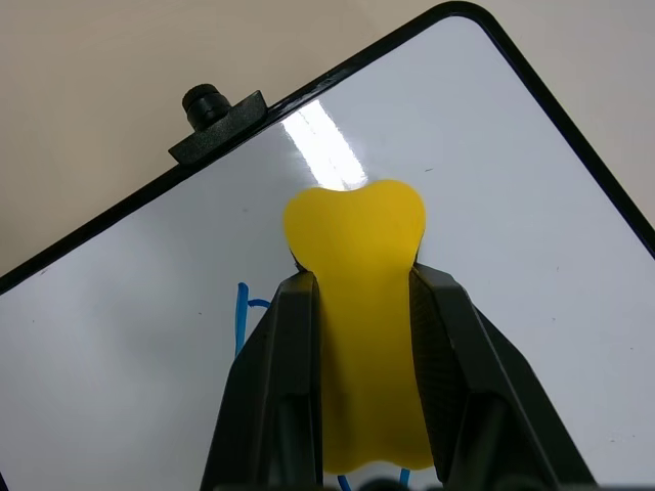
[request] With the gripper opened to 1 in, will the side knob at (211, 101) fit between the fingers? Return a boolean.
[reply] True
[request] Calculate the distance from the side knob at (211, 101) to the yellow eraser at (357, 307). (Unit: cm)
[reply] 6.6 cm or so.
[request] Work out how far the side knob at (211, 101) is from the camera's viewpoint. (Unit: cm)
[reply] Roughly 10.7 cm from the viewpoint.
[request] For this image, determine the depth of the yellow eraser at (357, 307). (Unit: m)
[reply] It's roughly 0.096 m from the lens.
